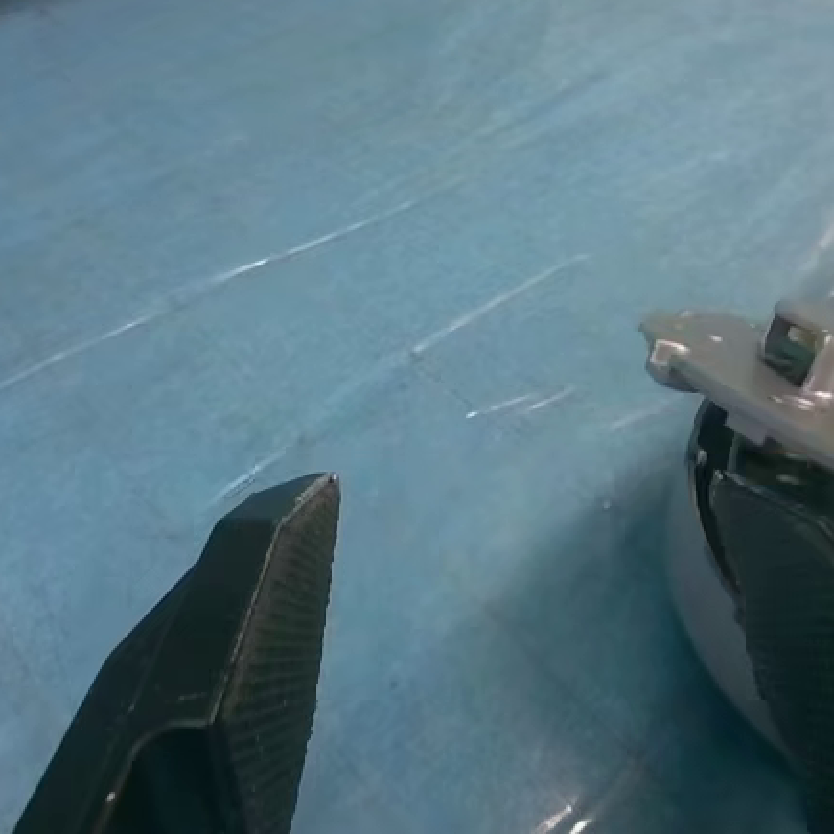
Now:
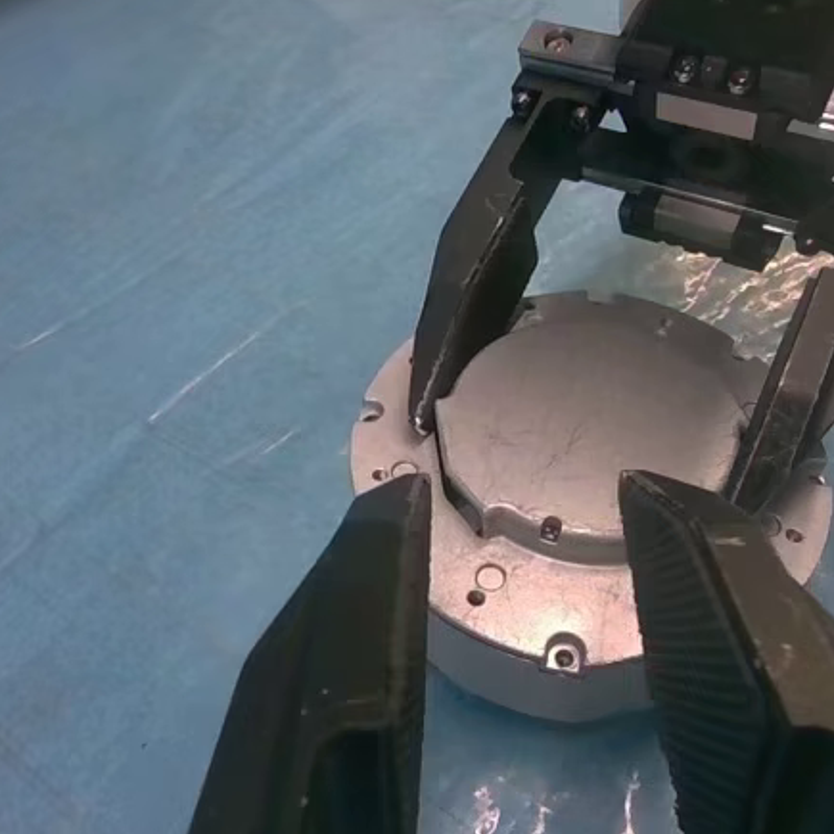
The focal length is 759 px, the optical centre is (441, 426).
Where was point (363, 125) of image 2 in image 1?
[655, 80]
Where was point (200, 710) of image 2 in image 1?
[452, 660]
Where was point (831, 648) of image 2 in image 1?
on the gripper
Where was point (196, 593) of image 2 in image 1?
[455, 538]
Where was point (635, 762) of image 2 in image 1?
out of view
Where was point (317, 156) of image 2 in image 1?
[604, 106]
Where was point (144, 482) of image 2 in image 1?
[408, 412]
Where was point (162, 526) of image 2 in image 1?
[424, 461]
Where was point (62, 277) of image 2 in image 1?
[335, 189]
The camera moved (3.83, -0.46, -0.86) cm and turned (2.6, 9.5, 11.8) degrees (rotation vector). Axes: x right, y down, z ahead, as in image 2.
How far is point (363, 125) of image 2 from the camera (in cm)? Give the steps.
Match in image 1: (655, 80)
Lens distortion: small
Without the rotation = (655, 80) rotated by (-2.6, -9.5, -11.8) degrees = (454, 106)
Shift in x = 454 - 363 = 91 px
Pixels from centre = 454 - 441 = 13 px
Depth = (focal length × move right - pixels from centre × move ahead) / shift = (759 × 3.83 - 13 × (-0.86)) / 91 = (2906.97 - (-11.18)) / 91 = 2918.15 / 91 = 32.1 cm
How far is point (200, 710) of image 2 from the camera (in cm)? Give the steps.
Match in image 1: (452, 660)
Lens distortion: small
Without the rotation = (452, 660) rotated by (-2.6, -9.5, -11.8) degrees = (378, 705)
Shift in x = 378 - 200 = 178 px
Pixels from centre = 378 - 441 = -63 px
Depth = (focal length × move right - pixels from centre × move ahead) / shift = (759 × 3.83 - (-63) × (-0.86)) / 178 = (2906.97 - 54.18) / 178 = 2852.79 / 178 = 16.0 cm
